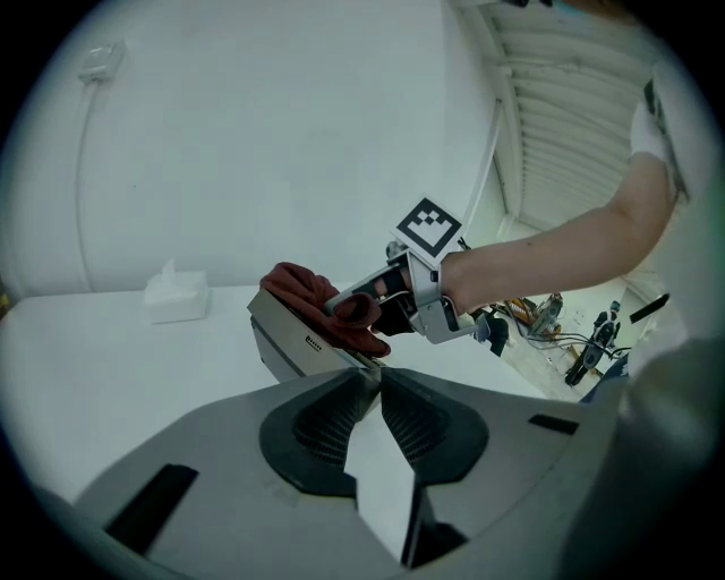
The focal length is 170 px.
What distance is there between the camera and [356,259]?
662 mm

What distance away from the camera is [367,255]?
691 mm

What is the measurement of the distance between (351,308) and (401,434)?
0.113 metres

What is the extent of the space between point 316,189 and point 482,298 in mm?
469

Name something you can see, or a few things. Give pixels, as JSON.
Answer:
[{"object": "white desk", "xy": [112, 374]}]

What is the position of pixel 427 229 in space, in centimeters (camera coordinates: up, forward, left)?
(6.0, 16.5, -6.4)

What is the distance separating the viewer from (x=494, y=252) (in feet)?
0.549

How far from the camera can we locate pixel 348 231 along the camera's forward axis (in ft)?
1.872

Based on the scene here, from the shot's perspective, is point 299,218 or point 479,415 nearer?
point 479,415

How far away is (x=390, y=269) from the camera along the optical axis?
0.589 ft

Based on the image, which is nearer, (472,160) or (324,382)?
(324,382)

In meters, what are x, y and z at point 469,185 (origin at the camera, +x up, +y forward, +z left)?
(0.761, 1.035, -0.767)

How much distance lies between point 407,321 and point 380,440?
153mm

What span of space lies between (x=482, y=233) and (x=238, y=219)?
2.944 meters

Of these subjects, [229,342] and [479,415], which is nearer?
[479,415]

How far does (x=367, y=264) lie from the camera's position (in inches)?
28.26

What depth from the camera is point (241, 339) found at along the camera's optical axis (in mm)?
216

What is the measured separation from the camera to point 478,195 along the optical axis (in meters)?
1.120
